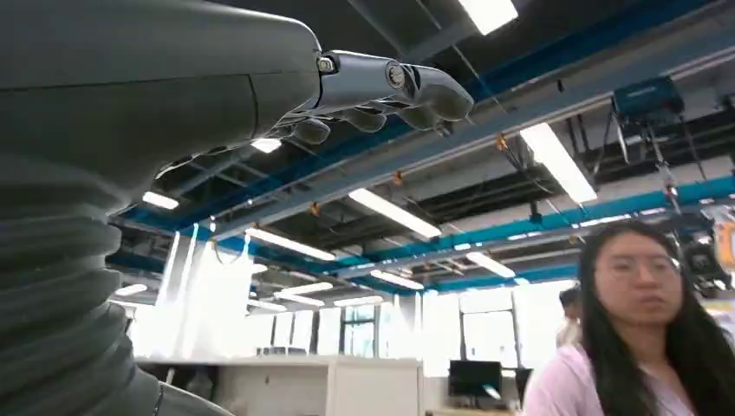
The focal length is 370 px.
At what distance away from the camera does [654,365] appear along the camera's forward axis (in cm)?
60.3

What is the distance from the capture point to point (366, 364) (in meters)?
0.541

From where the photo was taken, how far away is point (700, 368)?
1.931ft

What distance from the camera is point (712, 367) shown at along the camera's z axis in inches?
22.89
